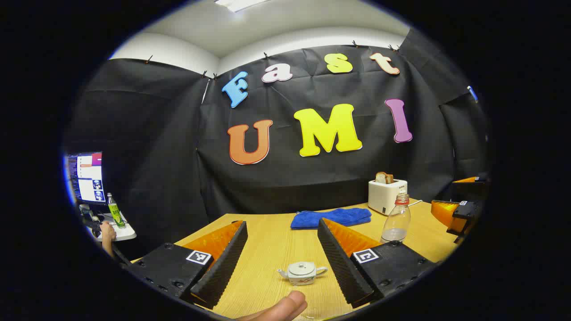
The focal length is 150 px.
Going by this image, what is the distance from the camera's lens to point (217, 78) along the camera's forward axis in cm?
93.0

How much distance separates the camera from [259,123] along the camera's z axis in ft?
2.65

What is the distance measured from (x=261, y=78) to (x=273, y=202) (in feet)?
3.13

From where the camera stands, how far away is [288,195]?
2.348 ft

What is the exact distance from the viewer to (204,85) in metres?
0.97

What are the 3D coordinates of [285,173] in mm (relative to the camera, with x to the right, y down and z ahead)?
(12, 65, 728)

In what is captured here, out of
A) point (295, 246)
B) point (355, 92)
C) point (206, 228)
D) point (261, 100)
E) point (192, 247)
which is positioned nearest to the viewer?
point (192, 247)

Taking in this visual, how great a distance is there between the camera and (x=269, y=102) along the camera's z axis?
0.82 metres

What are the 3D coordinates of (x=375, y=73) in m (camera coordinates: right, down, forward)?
(0.638, -0.696, 0.631)

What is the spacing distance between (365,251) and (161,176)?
3.033 feet

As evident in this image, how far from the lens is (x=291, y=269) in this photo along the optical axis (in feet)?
0.85

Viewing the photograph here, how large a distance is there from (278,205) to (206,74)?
4.725ft

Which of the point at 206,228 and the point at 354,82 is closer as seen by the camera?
the point at 206,228

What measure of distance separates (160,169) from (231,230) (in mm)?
821

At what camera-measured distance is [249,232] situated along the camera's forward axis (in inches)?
20.65

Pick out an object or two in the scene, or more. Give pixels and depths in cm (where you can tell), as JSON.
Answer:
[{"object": "small white ceramic teapot", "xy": [301, 272]}, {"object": "clear plastic water bottle", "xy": [396, 218]}, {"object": "white toaster", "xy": [387, 196], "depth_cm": 43.3}, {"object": "pale wooden table", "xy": [267, 240], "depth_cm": 43.8}, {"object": "green bottle", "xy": [115, 210]}, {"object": "folded blue cloth", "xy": [332, 217]}]

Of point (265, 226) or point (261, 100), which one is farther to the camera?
point (261, 100)

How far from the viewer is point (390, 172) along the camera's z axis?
0.62 meters
